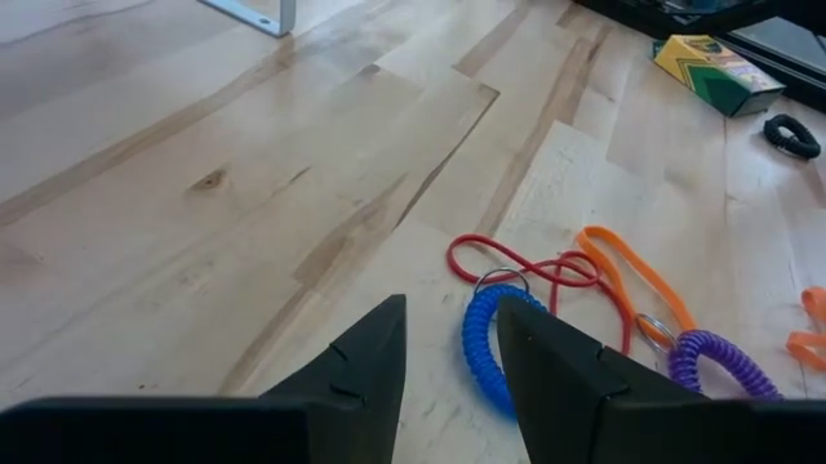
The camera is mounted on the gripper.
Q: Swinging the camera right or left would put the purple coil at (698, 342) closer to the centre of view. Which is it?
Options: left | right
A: right
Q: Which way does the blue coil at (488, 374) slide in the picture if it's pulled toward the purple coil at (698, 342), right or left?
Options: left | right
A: right
